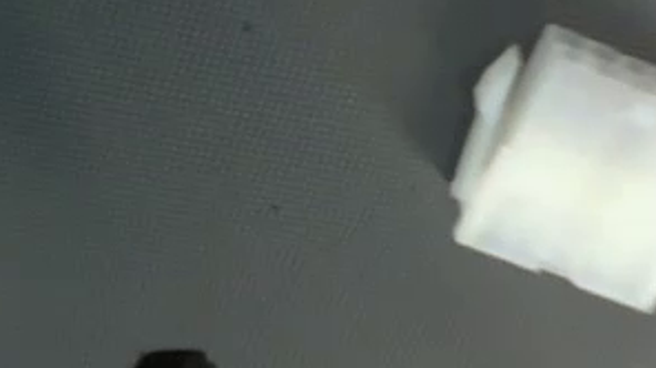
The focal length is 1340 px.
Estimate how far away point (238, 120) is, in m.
0.158
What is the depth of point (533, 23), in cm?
15.5
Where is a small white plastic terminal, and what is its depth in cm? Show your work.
Position in the image: (601, 165)
Opposite edges: (558, 273), (639, 60)
Size in the image = √((639 - 558)² + (273 - 60)²) = 228 px
Physical size ≈ 2.7 cm
Depth = focal length × physical size / size in the image = 1340 × 2.7 / 228 = 15.9 cm
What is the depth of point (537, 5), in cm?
15.5
